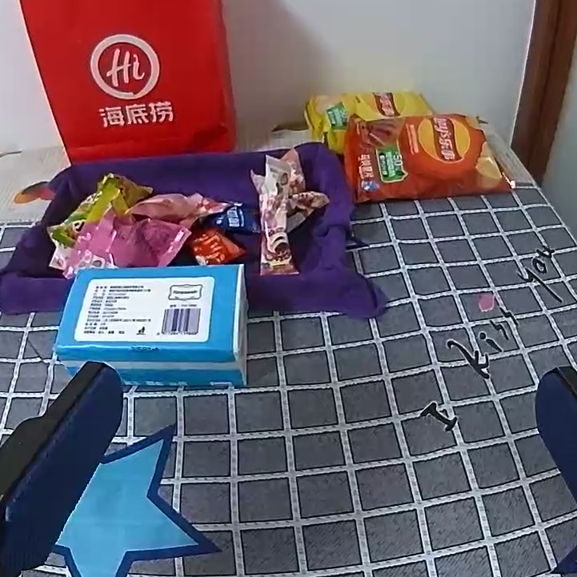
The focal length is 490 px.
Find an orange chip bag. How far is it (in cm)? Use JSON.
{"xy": [402, 157], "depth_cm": 55.3}
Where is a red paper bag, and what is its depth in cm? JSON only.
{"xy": [126, 34], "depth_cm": 48.3}
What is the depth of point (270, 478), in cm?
32.1
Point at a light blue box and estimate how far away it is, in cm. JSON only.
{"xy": [166, 326], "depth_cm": 35.9}
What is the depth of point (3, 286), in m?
0.418
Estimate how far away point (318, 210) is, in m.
0.528
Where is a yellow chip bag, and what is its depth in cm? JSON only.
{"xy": [326, 110], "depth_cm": 62.3}
